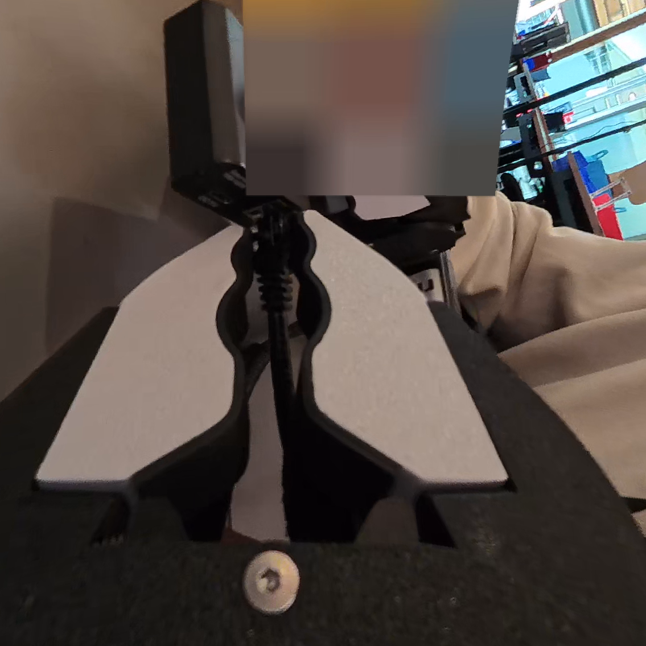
quick q: the point at 198,340 farther from cam than the black switch at 204,95? Return a boolean. -> false
Checking: how far is the point at 110,263 from my camera right now? -> around 16.7 cm
Say the depth of the point at 601,40. -> around 479.1 cm
Compute the depth of the point at 252,391 in camera coordinates. -> around 22.7 cm
What distance is the point at 586,42 from the camera at? -> around 479.7 cm
What distance separates the point at 129,316 from the camera? -> around 8.8 cm
If I'm looking through this camera, how far away is the point at 226,312? -> around 9.3 cm
What is the distance between the black switch at 204,95 and the point at 129,316, measured point to point? -> around 5.9 cm
